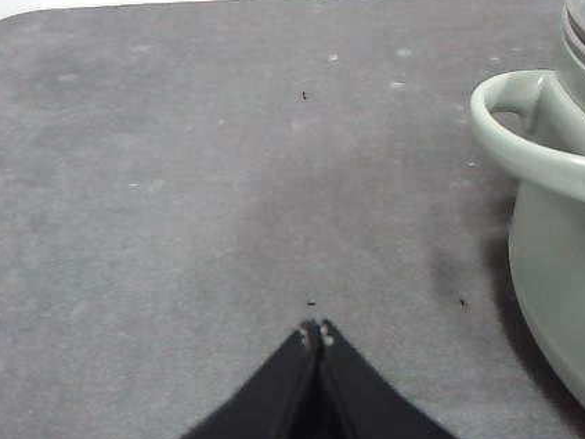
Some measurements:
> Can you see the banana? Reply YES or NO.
NO
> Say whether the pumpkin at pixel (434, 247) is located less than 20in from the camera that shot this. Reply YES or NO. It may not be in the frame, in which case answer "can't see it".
can't see it
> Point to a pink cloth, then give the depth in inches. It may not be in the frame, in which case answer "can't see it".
can't see it
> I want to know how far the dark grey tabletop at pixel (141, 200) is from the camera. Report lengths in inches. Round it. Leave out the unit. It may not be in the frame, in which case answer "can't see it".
16
